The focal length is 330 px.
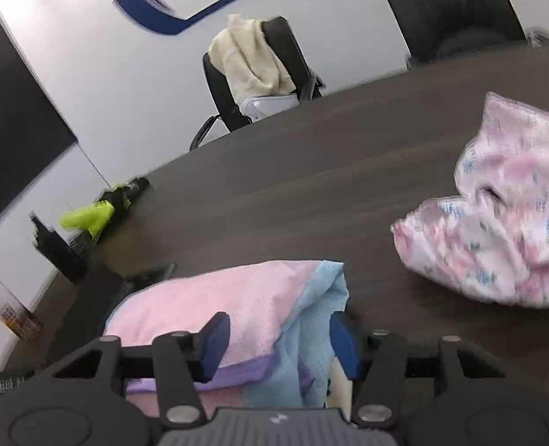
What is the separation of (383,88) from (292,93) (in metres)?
0.851

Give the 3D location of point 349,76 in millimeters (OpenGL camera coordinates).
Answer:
(493, 973, -1979)

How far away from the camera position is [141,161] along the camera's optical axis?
8.358 ft

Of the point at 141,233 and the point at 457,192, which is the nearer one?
the point at 457,192

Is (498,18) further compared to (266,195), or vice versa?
(498,18)

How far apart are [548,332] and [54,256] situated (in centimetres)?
70.8

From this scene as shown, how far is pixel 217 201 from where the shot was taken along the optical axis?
49.4 centimetres

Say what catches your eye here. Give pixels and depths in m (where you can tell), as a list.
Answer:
- pink garment [220,297]
- cream cloth [251,57]: 1.303 m
- bottle [1,302]: 0.453 m

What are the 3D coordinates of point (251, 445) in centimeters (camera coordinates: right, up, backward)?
(-0.4, -3.8, -4.7)

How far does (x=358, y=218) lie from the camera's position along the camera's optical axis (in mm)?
308

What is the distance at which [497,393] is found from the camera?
5.1cm

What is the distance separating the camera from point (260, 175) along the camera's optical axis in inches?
19.28

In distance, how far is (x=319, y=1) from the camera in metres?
1.723

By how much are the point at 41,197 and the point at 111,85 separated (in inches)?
41.13

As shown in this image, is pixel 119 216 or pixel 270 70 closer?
pixel 119 216

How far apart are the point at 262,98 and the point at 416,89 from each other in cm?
85.7

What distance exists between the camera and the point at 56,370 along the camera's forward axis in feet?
0.206

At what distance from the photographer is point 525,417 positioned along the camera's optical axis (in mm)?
42
